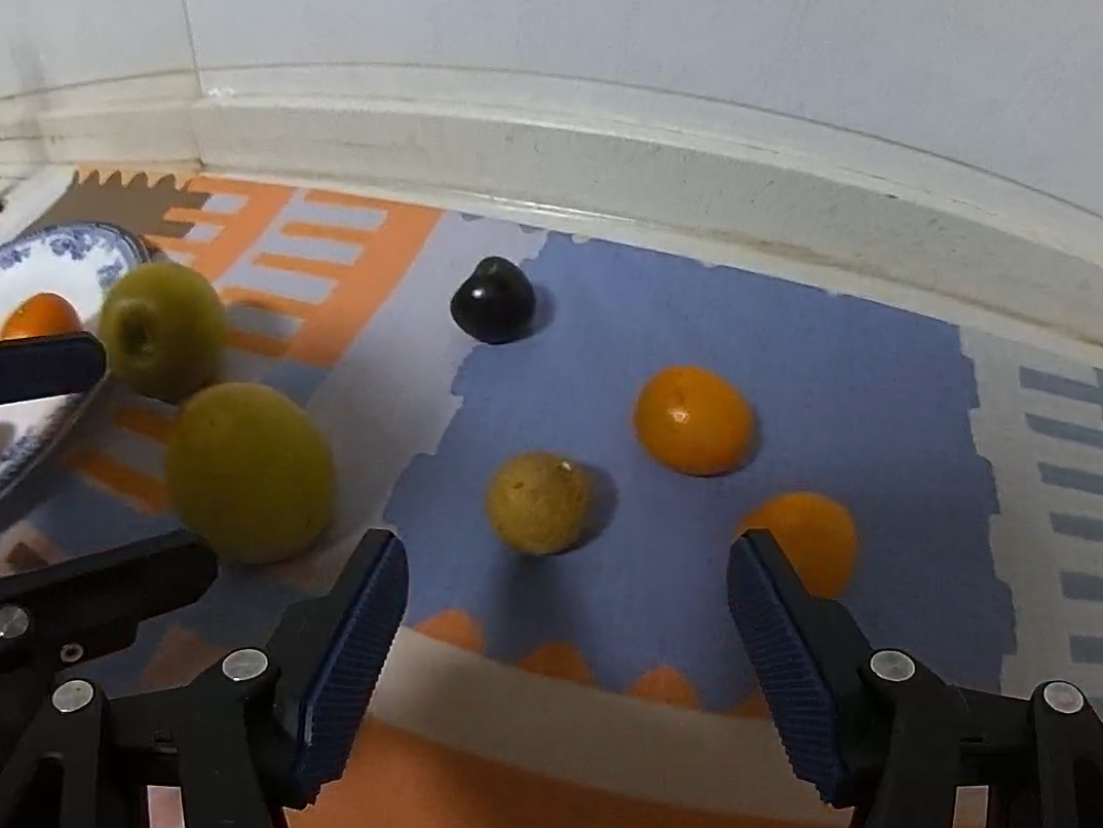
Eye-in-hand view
Width-wise, the dark plum comes in at 3.0cm.
For the small yellow fruit, the width is 2.7cm.
Between the dark plum and the patterned mat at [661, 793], the object deeper in the scene is the dark plum.
